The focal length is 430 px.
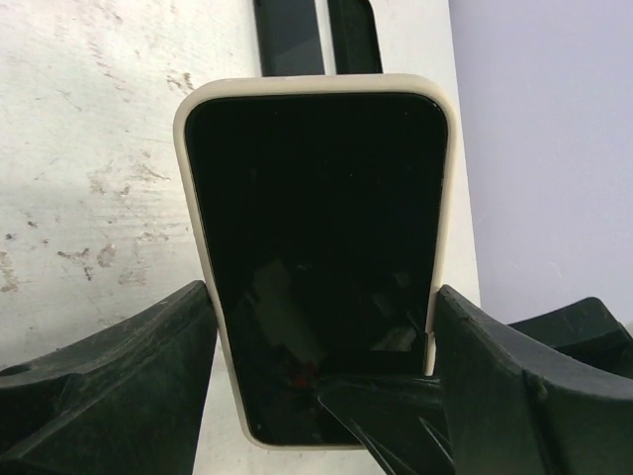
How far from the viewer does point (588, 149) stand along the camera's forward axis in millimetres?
666

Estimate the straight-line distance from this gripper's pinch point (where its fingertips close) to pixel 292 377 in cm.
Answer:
3.3

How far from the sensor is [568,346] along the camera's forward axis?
16.3 centimetres

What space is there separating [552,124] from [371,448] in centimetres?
70.6

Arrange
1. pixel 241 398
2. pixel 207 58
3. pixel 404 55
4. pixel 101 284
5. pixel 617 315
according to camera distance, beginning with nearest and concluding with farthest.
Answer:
pixel 241 398 → pixel 101 284 → pixel 207 58 → pixel 404 55 → pixel 617 315

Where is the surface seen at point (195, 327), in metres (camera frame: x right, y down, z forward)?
(-0.034, 0.026, 0.124)

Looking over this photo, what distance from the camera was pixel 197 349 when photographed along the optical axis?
125 millimetres

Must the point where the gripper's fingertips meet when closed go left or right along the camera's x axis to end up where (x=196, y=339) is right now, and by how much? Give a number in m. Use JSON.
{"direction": "left", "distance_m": 0.037}

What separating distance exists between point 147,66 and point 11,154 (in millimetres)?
84

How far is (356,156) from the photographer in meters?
0.112

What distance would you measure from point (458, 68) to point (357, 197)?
762 millimetres

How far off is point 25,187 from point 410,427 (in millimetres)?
174

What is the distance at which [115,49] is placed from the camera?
0.685ft

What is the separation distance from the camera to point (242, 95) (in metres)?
0.105

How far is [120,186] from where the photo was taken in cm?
20.4

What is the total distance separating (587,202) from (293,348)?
27.35 inches

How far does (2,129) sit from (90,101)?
39mm

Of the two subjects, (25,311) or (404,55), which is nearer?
(25,311)

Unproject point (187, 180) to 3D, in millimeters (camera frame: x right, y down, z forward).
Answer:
(-34, -15, 116)

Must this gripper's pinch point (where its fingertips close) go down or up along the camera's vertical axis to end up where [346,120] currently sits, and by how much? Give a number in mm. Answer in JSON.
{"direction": "up", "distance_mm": 48}

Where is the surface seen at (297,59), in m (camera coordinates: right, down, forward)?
(-0.014, -0.133, 0.323)

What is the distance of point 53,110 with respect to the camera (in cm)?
18.3

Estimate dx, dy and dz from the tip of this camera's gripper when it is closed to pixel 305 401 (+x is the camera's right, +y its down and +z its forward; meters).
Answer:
(-0.007, 0.042, 0.008)

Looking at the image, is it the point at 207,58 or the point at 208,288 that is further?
the point at 207,58

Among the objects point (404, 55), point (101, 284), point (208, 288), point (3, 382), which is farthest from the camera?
point (404, 55)

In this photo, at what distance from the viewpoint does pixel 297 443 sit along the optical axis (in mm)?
168
